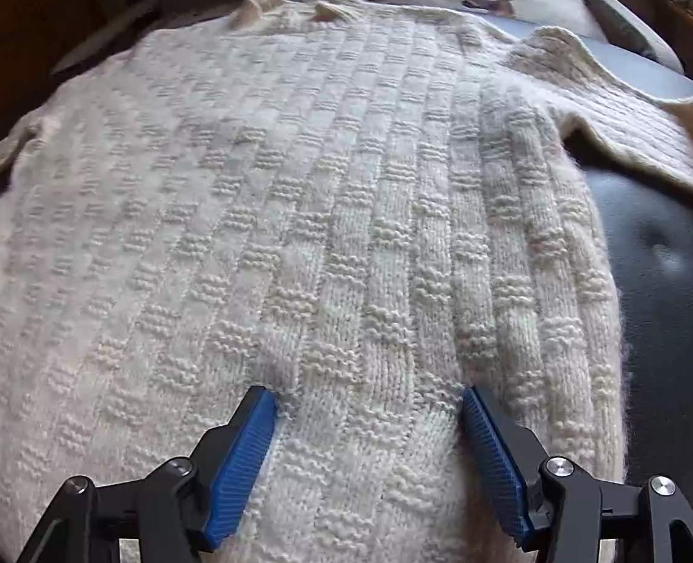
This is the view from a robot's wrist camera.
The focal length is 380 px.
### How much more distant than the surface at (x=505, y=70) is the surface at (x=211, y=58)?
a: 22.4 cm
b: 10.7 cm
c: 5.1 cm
c

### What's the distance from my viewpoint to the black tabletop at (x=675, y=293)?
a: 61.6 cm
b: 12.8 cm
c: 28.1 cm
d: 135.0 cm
b

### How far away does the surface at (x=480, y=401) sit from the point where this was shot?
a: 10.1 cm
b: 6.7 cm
a

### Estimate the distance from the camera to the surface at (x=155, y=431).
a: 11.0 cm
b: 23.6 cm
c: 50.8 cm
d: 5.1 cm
a

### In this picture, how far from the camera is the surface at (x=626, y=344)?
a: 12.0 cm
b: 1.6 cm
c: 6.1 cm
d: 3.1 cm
a

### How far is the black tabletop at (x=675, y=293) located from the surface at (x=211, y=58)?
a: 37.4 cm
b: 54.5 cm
a

